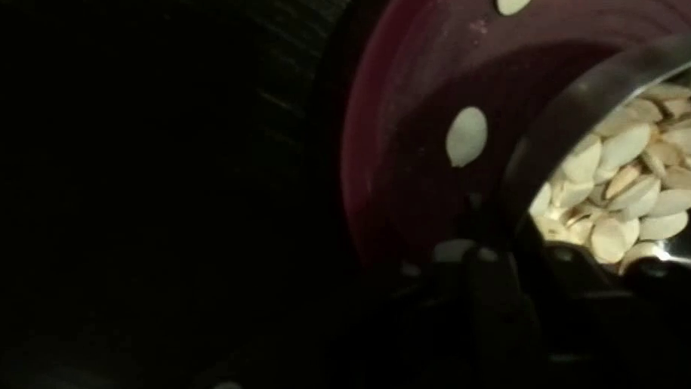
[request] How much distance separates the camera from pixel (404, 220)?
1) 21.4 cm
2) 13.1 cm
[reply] 1
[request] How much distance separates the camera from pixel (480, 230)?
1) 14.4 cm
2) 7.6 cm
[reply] 1
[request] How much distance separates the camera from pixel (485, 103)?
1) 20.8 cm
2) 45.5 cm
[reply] 1
